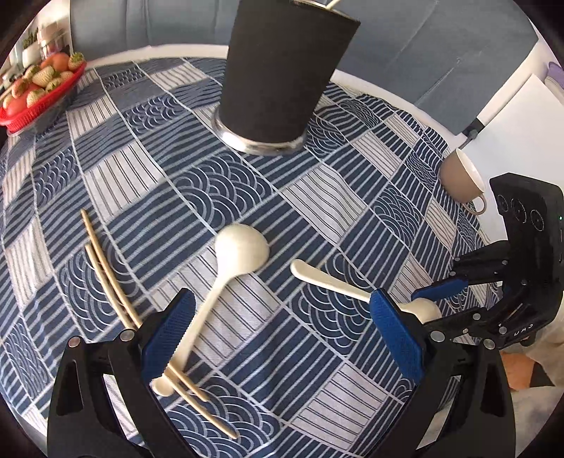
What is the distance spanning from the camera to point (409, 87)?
403mm

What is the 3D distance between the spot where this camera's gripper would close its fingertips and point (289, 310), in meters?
0.045

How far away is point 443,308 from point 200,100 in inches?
16.48

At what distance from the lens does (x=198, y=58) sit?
283mm

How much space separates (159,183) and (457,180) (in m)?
0.440

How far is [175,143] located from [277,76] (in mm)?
124

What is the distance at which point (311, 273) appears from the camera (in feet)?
0.580

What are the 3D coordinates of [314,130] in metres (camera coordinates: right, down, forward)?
(0.045, -0.131, 0.266)

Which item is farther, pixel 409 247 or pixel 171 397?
pixel 409 247

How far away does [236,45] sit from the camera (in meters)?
0.131

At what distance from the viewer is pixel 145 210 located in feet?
0.525

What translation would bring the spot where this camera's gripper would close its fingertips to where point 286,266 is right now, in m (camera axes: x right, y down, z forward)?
(0.004, -0.004, 0.047)

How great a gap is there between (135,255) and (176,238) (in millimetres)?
38

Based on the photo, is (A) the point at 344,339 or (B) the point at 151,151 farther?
(B) the point at 151,151

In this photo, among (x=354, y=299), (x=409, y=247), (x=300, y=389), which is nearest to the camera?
(x=300, y=389)

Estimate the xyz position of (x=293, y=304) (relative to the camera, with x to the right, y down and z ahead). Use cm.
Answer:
(0.9, 6.0, 16.6)

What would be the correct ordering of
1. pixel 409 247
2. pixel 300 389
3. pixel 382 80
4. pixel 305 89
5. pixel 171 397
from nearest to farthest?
1. pixel 171 397
2. pixel 300 389
3. pixel 305 89
4. pixel 409 247
5. pixel 382 80

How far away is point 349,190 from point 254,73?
0.517 feet

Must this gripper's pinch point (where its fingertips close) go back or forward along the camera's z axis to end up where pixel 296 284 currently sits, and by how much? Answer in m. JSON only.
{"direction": "forward", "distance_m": 0.043}

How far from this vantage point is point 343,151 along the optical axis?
26.0 cm

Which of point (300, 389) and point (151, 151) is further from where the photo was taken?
point (151, 151)

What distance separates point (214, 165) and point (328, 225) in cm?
12.5

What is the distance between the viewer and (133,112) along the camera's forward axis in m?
0.198

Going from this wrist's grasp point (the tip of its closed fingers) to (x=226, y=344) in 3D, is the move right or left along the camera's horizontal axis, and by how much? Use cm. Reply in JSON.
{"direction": "left", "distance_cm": 4.0}

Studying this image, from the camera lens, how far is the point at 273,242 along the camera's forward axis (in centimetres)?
18.4

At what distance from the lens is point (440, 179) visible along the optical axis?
0.326 meters

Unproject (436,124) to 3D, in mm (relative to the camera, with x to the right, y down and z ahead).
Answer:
(476, -323, 483)
